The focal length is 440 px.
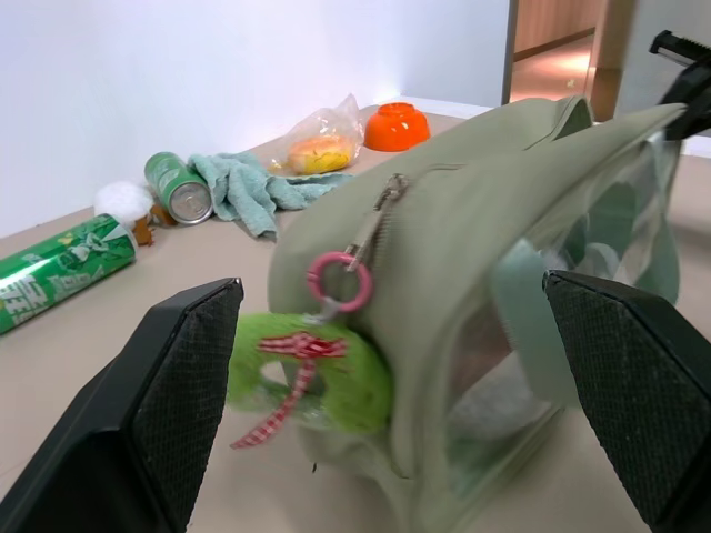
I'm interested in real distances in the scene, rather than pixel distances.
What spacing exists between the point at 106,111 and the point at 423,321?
58.6cm

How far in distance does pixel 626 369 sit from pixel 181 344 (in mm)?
74

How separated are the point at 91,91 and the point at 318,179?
0.996 feet

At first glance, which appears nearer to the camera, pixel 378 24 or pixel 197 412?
pixel 197 412

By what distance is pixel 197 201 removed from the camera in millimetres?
504

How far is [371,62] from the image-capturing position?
2.813ft

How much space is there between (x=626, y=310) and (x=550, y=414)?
18.4 centimetres

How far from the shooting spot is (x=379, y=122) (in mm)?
668

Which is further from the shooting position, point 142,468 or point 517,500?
point 517,500

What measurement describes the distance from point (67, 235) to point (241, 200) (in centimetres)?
17.2

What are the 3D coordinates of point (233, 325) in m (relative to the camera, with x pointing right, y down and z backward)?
(-0.027, 0.013, -0.098)

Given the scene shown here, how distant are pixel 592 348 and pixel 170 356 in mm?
76

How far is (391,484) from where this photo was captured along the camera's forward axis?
18.2 centimetres

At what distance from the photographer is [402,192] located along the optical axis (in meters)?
0.16

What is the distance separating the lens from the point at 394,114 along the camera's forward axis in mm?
667

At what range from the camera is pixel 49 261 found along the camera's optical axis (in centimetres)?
37.9

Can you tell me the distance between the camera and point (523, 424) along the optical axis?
203 mm

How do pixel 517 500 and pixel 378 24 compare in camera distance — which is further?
pixel 378 24

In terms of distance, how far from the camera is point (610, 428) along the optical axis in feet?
0.26

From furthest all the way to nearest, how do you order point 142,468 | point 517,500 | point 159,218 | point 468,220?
point 159,218 > point 517,500 > point 468,220 > point 142,468

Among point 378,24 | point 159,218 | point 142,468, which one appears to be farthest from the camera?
point 378,24

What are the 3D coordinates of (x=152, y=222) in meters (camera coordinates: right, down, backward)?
(-0.238, -0.051, -0.512)

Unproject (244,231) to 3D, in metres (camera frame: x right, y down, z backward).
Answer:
(-0.123, -0.039, -0.488)
